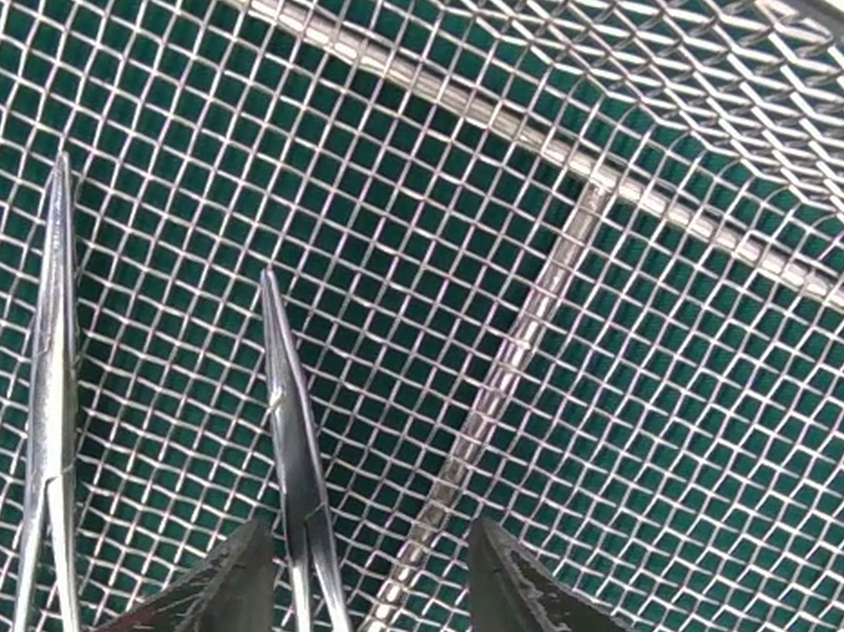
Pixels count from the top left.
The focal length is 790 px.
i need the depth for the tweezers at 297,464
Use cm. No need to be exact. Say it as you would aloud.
fifteen centimetres
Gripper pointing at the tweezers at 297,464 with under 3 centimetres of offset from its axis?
yes
